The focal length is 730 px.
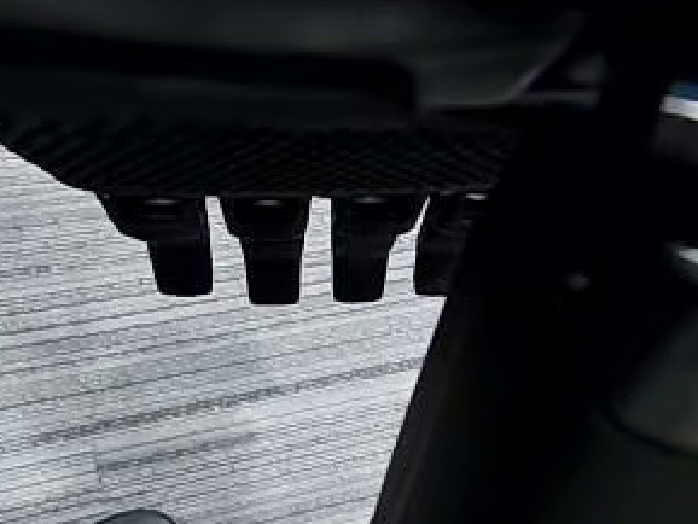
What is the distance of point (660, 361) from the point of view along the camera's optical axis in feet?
0.132

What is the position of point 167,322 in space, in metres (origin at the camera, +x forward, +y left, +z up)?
(0.593, 0.149, -0.051)

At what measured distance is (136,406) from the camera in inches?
22.37

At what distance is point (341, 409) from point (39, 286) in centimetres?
26.7

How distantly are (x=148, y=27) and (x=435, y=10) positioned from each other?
1.9 cm

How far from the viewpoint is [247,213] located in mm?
135

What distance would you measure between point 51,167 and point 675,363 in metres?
0.068

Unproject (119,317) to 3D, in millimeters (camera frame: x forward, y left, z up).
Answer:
(583, 186, -46)

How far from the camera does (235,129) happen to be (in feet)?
0.228

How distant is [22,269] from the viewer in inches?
22.56

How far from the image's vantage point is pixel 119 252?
597 millimetres

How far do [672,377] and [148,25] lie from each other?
0.040 meters

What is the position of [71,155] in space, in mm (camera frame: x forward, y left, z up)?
(79, 30, 11)

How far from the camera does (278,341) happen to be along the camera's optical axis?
0.616m

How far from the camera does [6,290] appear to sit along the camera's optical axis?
1.854 ft

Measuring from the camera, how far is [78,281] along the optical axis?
1.911 ft

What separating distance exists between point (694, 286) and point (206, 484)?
1.874 ft
